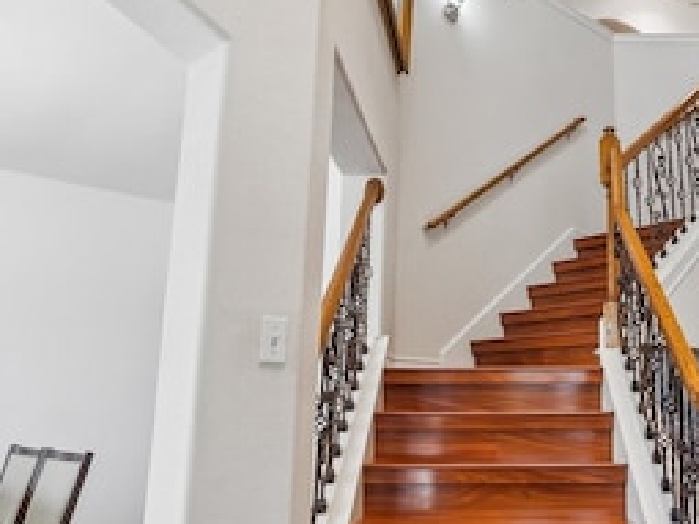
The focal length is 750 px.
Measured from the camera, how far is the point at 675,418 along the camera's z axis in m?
2.67

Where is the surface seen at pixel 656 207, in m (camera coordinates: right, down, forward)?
(2.35, -0.42, 5.34)

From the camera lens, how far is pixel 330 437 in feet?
9.50

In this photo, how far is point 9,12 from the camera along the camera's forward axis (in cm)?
363

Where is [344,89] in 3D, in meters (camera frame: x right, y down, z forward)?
(0.00, -0.67, 2.91)

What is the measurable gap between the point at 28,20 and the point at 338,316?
6.69ft

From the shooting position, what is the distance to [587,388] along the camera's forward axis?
3526 millimetres

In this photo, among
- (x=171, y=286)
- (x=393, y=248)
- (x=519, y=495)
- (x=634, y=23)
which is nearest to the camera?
(x=171, y=286)

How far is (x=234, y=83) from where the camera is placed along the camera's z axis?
215 cm

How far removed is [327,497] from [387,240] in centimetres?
167

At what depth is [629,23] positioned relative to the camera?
7.43 metres

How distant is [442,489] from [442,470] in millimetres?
80

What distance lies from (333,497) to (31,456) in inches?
64.8

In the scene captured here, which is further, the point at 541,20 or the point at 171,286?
the point at 541,20

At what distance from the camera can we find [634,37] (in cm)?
632

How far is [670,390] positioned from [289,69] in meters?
1.85

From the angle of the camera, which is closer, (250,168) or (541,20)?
(250,168)

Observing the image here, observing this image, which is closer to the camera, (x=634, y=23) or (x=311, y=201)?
(x=311, y=201)

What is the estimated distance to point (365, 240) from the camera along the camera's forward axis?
3666 millimetres

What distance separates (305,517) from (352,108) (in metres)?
1.61

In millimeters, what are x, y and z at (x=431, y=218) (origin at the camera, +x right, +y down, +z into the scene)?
(547, -277, 4661)

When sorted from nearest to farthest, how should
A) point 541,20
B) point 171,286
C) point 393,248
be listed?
point 171,286 → point 393,248 → point 541,20

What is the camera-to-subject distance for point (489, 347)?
467 cm
